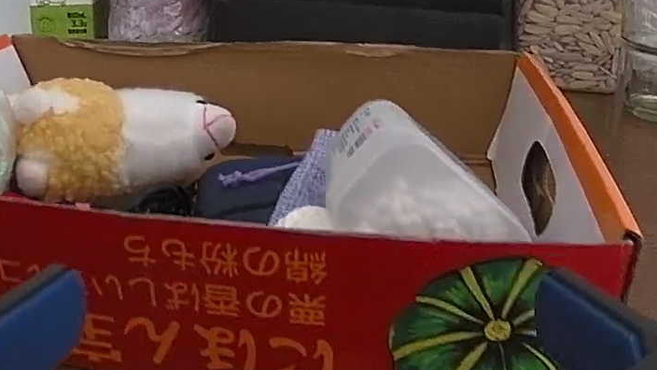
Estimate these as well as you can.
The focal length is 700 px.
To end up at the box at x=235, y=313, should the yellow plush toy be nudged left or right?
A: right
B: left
A: right
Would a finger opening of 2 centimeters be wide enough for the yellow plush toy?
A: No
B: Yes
A: No
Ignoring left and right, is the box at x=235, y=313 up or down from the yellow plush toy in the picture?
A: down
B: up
A: down
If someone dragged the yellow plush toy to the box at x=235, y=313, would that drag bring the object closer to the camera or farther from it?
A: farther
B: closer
B: closer
